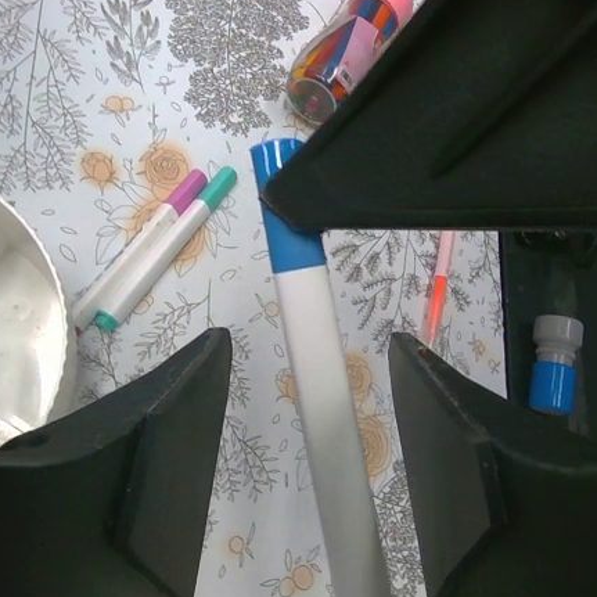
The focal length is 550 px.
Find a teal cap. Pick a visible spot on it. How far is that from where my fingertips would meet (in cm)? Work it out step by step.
Where the fingertips would meet: pixel (308, 342), depth: about 14.9 cm
Teal cap: pixel (223, 180), depth: about 33.4 cm
Forward = object depth - fingertip depth = 33.4 - 14.9 = 18.5 cm
Right of the fingertips: about -5.4 cm
Down from the fingertips: about -7.7 cm
Distance = sqrt(forward^2 + right^2 + down^2) = sqrt(18.5^2 + (-5.4)^2 + (-7.7)^2) = 20.8 cm
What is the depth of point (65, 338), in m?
0.20
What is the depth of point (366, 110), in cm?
11.1
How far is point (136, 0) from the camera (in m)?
0.36
